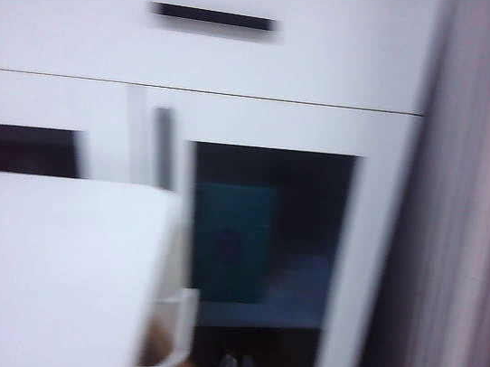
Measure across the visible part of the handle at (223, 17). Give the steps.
True span ≈ 14.8 cm
Endpoints: (154, 7), (273, 25)
Span in the image = √((273 − 154)² + (25 − 7)²) = 120 px
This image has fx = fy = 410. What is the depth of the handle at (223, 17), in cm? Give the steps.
Depth = focal length × true span ÷ span in the image = 410 × 14.8 ÷ 120 = 50.6 cm
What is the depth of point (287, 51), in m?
0.546
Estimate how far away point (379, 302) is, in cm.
78.8
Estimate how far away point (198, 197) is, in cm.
64.9
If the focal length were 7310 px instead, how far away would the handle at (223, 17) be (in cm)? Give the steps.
Depth = focal length × true span ÷ span in the image = 7310 × 14.8 ÷ 120 = 901.6 cm
